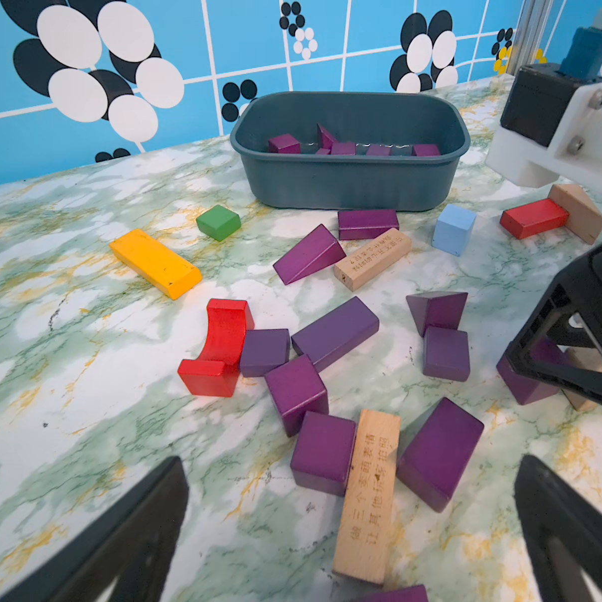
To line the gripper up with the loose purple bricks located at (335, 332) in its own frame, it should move 0.005 metres left and 0.054 metres down.
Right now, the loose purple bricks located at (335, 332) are 0.152 metres from the gripper tips.
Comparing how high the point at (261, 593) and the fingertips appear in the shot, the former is lower.
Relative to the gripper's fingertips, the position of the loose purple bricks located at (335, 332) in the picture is higher.
